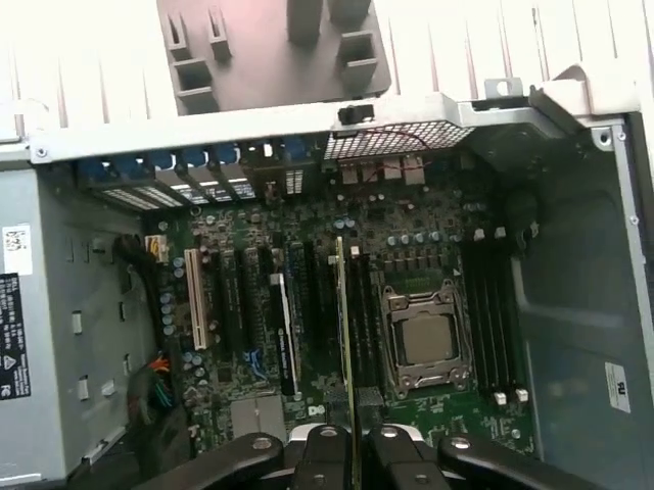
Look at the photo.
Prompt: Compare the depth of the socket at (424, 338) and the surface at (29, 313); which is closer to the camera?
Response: surface at (29, 313)

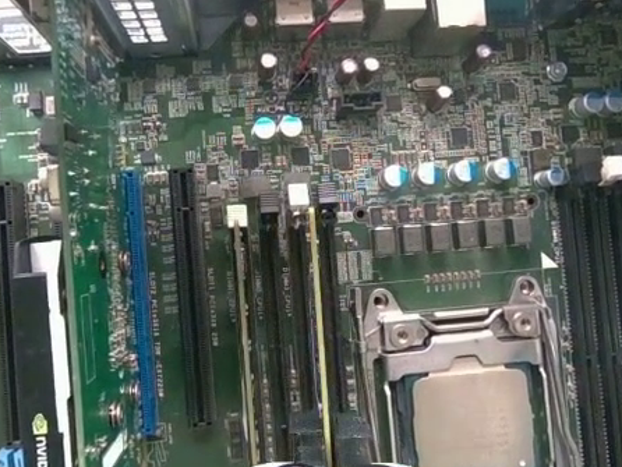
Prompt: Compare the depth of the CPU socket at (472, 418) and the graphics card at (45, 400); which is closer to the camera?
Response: graphics card

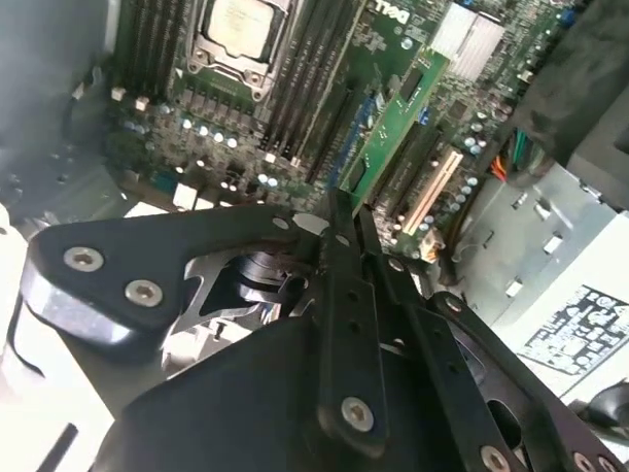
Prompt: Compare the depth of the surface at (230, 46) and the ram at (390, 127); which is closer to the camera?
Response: ram at (390, 127)

